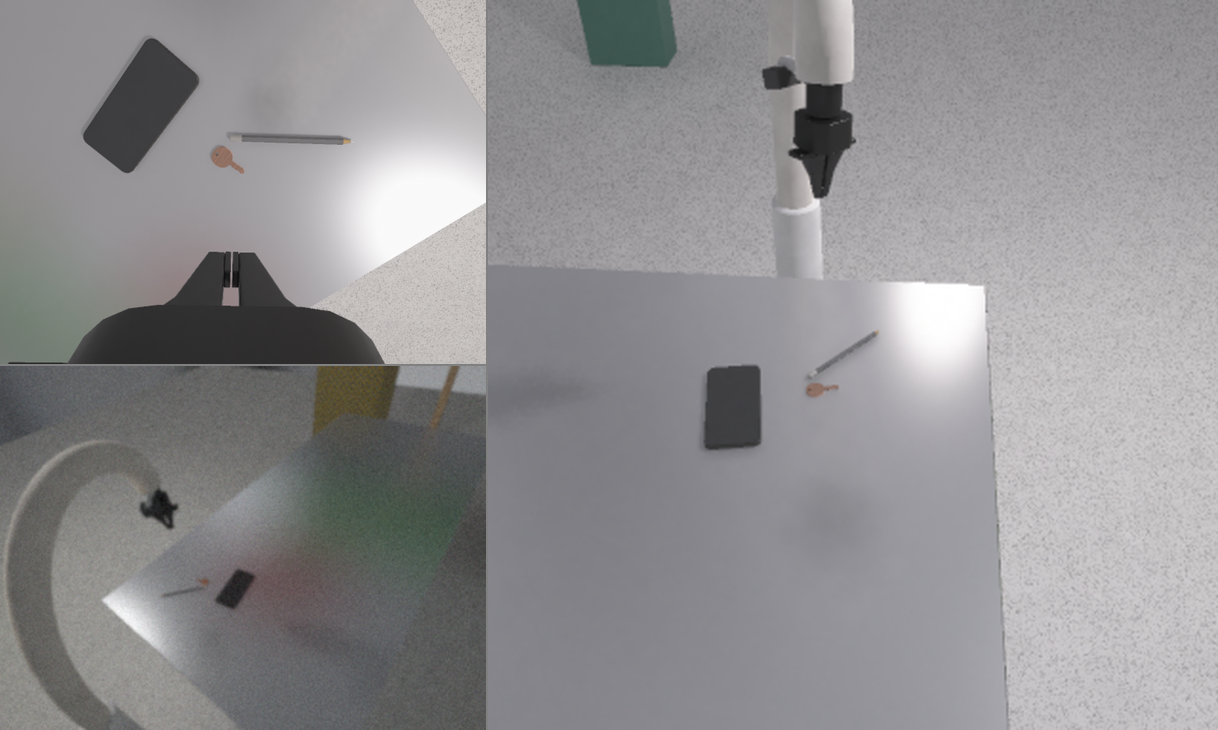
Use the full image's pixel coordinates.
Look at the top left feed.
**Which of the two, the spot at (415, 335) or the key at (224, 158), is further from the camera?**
the spot at (415, 335)

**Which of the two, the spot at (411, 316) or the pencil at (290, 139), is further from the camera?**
the spot at (411, 316)

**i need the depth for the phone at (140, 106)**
389 mm

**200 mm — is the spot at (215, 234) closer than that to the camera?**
no

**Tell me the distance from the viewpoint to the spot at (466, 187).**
394 mm

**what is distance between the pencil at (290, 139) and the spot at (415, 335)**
1266 mm

